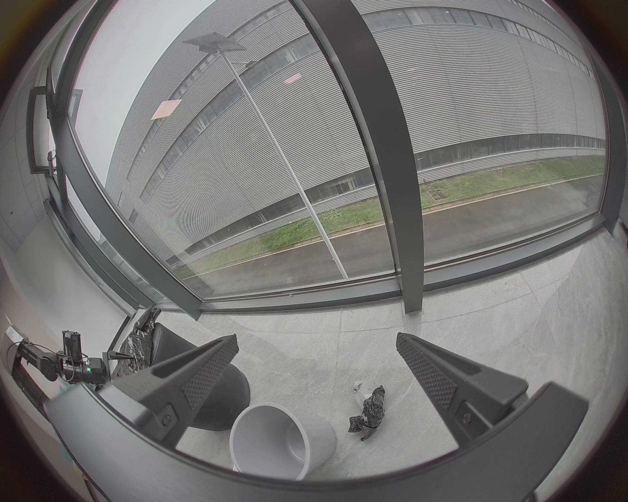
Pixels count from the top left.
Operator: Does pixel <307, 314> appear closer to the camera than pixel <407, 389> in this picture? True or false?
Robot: False
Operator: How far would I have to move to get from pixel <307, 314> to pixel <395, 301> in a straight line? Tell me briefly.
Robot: Estimated: 385 millimeters.
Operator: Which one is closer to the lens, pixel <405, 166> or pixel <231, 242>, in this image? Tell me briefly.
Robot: Pixel <405, 166> is closer.
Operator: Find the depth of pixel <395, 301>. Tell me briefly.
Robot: About 596 millimeters from the camera.
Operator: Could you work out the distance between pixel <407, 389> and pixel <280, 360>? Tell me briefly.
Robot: 496 millimeters
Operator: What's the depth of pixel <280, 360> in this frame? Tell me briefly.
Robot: Looks like 628 millimeters.
